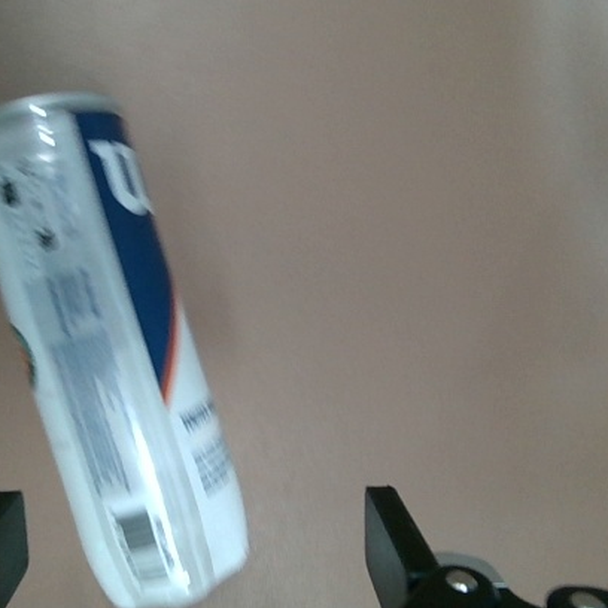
| Up/down (gripper camera) from the tool axis to the can at pixel (106, 347) | Up. |
| the can at pixel (106, 347) left or right of hand | Left. |
| the can at pixel (106, 347) forward separation from the jaw tips along the gripper's pointing direction | 4.6 cm. |
